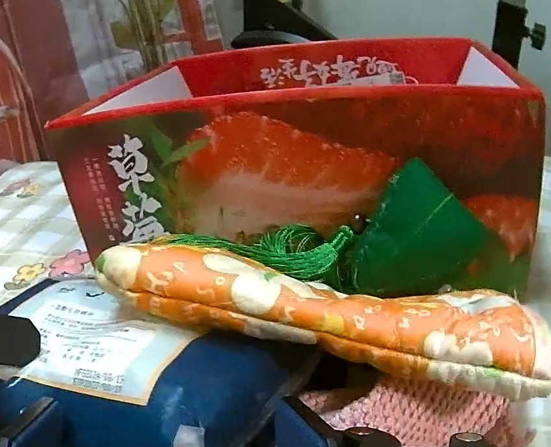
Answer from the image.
> In three-dimensional space, how far apart are the red strawberry box at 310,148 and the spot at 293,6, in inches?
37.3 inches
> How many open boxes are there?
One box
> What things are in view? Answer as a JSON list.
["red box with strawberry pictures", "orange patterned quilted item", "green item with tassel", "dark blue package with white label", "pink textured fabric", "flowered tablecloth"]
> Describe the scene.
A red box printed with strawberries stands open on a flowered tablecloth. In front of it are a green item with a tassel, a long orange patterned quilted item, a dark blue package with a white label and some pink textured fabric. Behind the box are a printed pinkish backdrop and some black equipment.
> Need the farther of the spot at 293,6 and the spot at 19,27 from the camera.
the spot at 293,6
